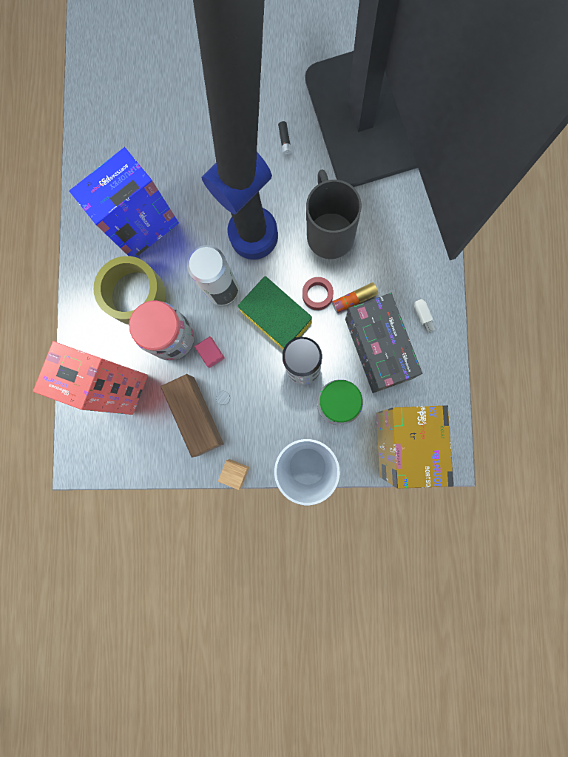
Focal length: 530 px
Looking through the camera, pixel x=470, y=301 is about 59.5 in away.
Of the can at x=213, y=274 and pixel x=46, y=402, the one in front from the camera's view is the can at x=213, y=274.
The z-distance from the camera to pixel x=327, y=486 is 28.7 in.
